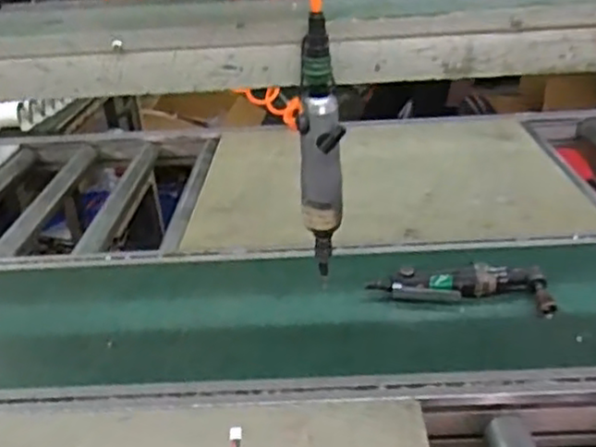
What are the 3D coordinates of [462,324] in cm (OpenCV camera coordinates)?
(21.4, 13.2, 89.0)

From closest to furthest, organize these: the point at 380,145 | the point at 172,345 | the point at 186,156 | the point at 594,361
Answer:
the point at 594,361 → the point at 172,345 → the point at 380,145 → the point at 186,156

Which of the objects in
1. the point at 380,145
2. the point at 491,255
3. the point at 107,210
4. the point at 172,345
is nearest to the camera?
the point at 172,345

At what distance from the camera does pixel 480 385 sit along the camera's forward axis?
2.531 feet

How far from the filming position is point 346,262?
103.4 cm

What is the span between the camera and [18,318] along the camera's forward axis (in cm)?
96.3

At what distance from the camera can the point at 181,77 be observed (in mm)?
644

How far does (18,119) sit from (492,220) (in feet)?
4.154

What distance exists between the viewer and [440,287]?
0.917 m

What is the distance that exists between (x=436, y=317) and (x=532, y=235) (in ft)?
0.911

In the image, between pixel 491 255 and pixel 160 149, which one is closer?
pixel 491 255

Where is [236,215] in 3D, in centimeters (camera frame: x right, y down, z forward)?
(-11.4, -1.5, 126.3)

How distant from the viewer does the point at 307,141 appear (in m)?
0.643

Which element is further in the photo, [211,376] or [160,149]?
[160,149]

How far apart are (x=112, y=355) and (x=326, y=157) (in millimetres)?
413

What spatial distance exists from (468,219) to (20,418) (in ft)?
2.453

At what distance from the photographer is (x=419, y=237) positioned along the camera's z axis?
3.610 ft

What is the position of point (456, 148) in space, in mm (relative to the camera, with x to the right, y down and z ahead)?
(351, -166, 1502)

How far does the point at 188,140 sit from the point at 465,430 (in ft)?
3.781

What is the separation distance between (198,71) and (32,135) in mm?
1298

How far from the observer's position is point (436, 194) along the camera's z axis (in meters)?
1.256

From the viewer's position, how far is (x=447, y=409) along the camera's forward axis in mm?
753
